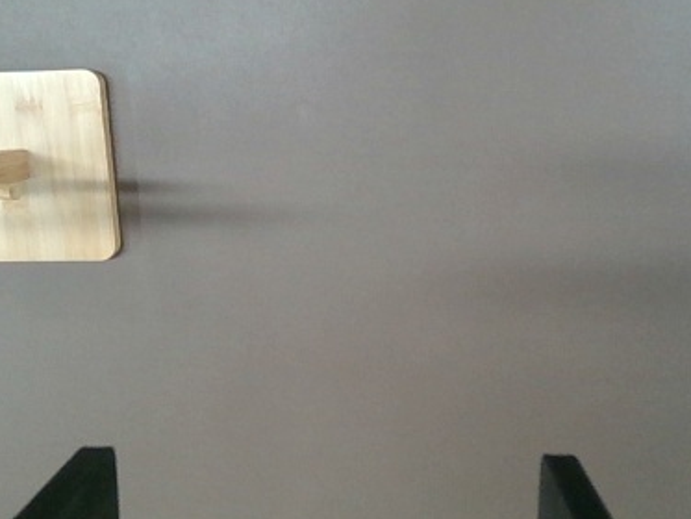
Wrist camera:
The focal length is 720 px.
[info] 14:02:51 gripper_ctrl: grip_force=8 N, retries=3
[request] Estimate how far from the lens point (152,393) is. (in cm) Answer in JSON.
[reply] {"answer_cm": 65.8}
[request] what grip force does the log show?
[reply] 8 N
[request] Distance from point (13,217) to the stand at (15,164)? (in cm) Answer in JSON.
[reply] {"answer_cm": 5.6}
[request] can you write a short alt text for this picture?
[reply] a light wooden piece with rounded corners sits at the left edge of a mostly empty grey surface, with two dark gripper tips at the bottom.
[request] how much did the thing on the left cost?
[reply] i can't tell its price from a photo.
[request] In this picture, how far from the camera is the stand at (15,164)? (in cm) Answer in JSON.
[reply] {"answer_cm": 58.2}
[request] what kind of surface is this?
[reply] a plain, smooth grey surface
